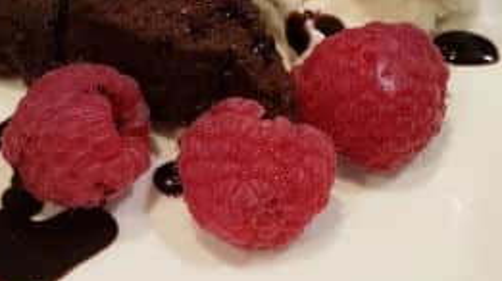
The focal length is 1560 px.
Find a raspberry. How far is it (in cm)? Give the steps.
Position in the image: (254, 174)
Edge pixels: (181, 147), (326, 201)
Size in pixels = sqrt((326 - 181)^2 + (201 - 147)^2) = 155 px
Physical size ≈ 2.1 cm
Depth = focal length * physical size / size in pixels = 1560 * 2.1 / 155 = 21.1 cm
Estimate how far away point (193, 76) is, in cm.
23.1
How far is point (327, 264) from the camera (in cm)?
21.3
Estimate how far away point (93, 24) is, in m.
0.233
